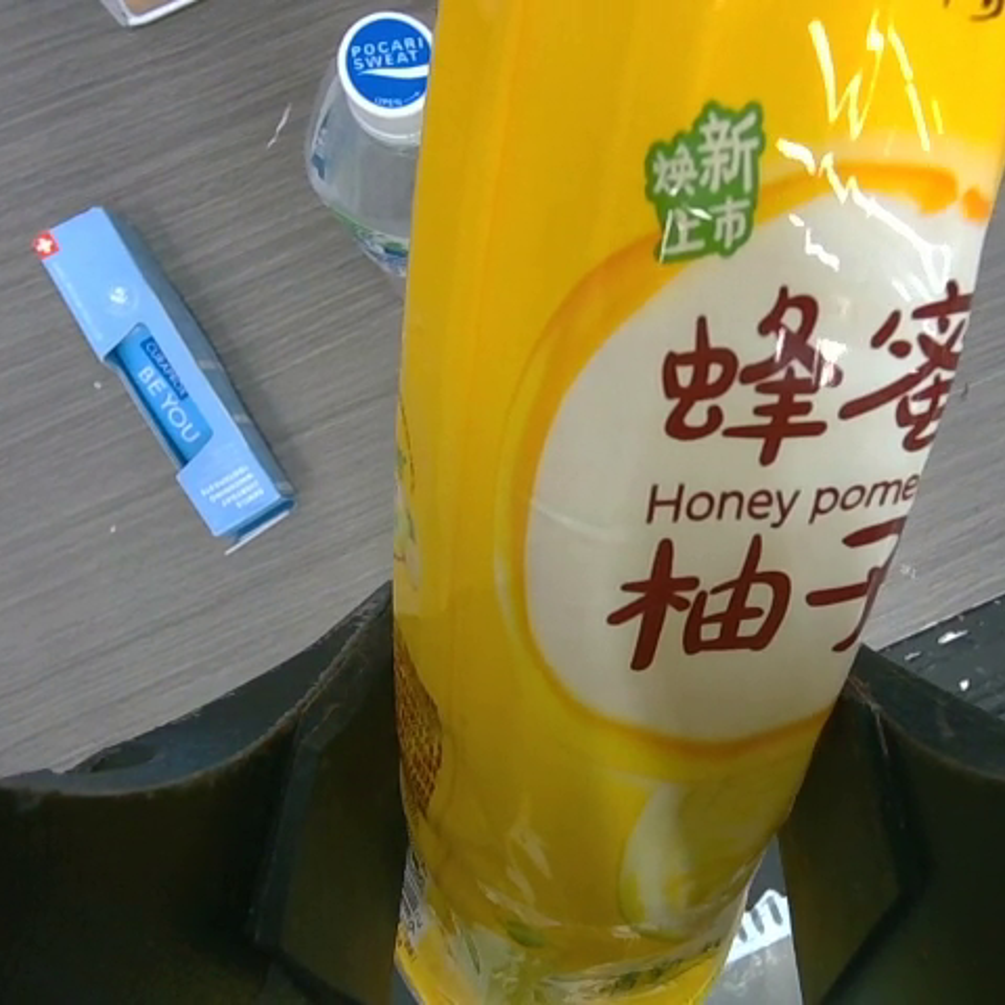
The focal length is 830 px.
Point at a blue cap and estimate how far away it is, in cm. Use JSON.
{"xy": [386, 47], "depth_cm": 22.7}
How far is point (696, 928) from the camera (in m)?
0.101
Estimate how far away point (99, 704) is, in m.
0.416
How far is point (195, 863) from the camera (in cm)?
6.3
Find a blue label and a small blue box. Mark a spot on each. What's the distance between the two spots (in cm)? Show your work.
Blue label: at (147, 371), depth ≈ 38.9 cm
Small blue box: at (139, 325), depth ≈ 38.2 cm
Gap across the image ≈ 2.1 cm
Depth gap = 38.9 - 38.2 = 0.7 cm
Distance = √(gap across the image² + depth gap²) = √(2.1² + 0.7²) = 2.2 cm
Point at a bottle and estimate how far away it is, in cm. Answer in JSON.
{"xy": [363, 147], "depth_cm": 24.8}
